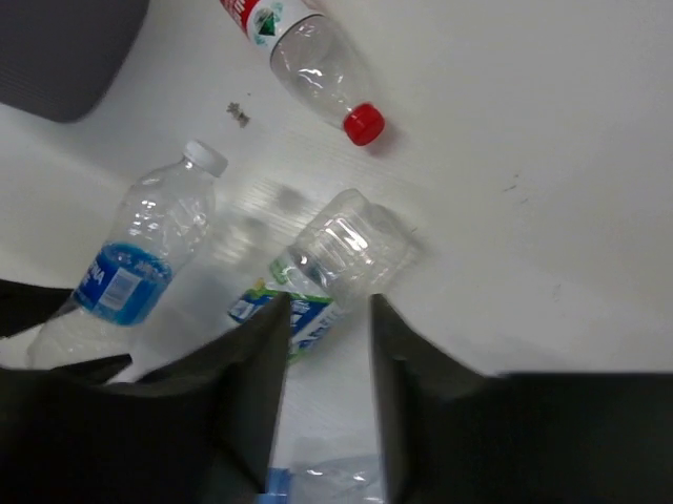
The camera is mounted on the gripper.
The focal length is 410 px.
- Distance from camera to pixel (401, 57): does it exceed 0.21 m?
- Yes
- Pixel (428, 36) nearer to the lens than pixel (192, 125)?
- Yes
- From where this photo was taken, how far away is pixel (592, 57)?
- 0.317 m
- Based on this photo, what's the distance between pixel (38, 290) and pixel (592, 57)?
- 0.456 m
